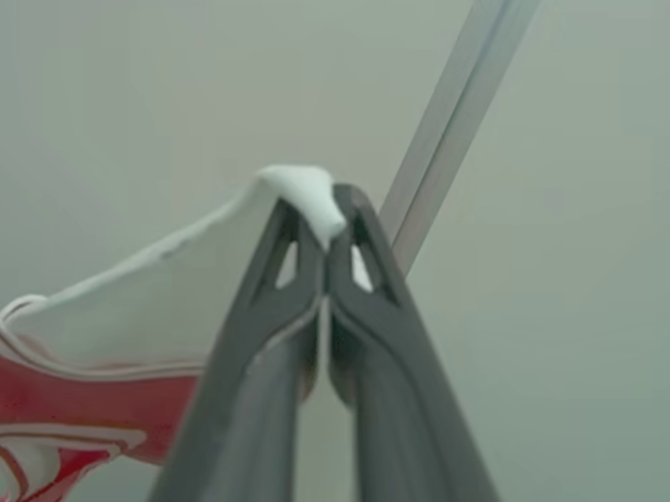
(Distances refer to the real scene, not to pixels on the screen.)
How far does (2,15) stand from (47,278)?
0.817 feet

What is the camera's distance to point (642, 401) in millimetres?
905

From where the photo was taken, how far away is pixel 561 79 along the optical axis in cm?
70.9

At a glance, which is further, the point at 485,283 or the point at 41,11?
the point at 485,283

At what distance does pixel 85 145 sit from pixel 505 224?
0.455 metres

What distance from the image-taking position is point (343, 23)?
620 millimetres

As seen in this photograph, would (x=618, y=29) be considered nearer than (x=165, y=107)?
No

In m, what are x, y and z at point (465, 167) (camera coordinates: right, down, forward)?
(0.141, -0.091, 0.718)

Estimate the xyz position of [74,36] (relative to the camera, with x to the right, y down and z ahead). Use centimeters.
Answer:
(-23.1, -19.1, 56.3)

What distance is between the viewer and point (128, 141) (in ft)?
1.997

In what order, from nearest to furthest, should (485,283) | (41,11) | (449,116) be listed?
1. (41,11)
2. (449,116)
3. (485,283)

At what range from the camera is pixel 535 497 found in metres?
0.918

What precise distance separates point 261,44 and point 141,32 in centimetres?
11.1

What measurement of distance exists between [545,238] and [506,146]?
0.407 ft

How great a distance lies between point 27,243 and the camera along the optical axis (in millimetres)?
620

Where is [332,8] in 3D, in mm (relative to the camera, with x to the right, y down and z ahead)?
(-2, -231, 612)

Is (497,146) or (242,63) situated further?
(497,146)

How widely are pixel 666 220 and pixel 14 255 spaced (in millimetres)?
725

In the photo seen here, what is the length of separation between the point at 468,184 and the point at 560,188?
112 millimetres

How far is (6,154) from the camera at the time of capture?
1.921 ft

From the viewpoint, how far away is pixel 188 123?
617 millimetres

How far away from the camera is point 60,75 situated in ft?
1.877

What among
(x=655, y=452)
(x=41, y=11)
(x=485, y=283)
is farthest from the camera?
(x=655, y=452)
